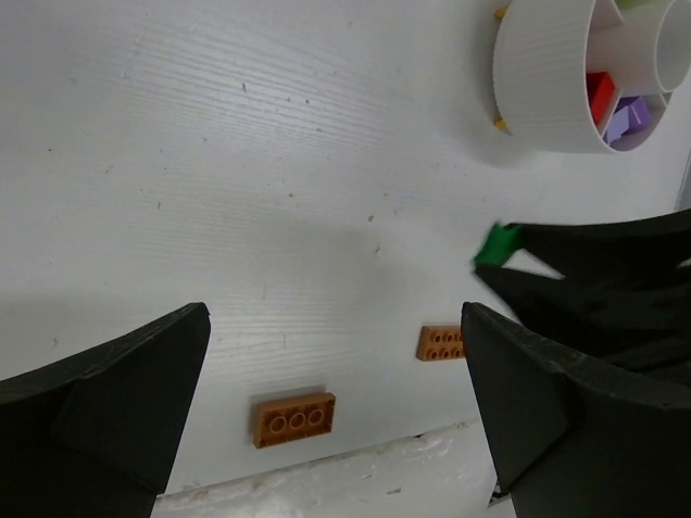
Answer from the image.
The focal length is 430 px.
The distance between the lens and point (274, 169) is twenty-eight centimetres.
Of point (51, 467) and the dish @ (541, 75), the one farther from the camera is the dish @ (541, 75).
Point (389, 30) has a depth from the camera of thirty-one centimetres.
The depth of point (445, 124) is thirty-five centimetres.
